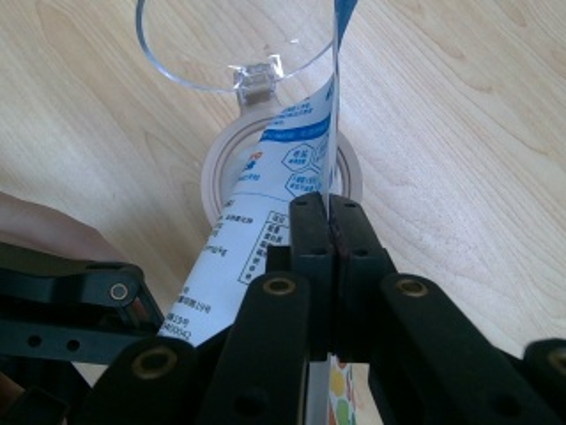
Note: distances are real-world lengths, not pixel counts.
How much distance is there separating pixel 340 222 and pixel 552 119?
28.4cm

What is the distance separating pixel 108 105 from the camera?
10.99 inches

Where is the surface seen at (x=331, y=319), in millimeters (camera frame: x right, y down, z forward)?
(11, 23, 84)

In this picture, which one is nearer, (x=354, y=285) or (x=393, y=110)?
(x=354, y=285)

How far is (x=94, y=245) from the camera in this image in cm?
15.9

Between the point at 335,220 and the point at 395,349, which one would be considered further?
the point at 335,220

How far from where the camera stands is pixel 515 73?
0.291 m

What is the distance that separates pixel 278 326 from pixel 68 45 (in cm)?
30.4

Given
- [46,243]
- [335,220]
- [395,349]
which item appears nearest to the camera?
[395,349]

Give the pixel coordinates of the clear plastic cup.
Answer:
(237, 43)

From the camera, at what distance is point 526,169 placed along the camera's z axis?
28.7 centimetres

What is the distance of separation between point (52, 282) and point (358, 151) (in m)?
0.221

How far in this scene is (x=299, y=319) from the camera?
6.4cm

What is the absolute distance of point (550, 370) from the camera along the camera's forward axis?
0.054 m

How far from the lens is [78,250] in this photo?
156 millimetres

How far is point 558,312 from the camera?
28.0cm

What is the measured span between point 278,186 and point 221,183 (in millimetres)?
55

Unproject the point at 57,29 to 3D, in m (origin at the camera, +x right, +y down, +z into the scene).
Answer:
(-0.165, -0.134, 0.282)
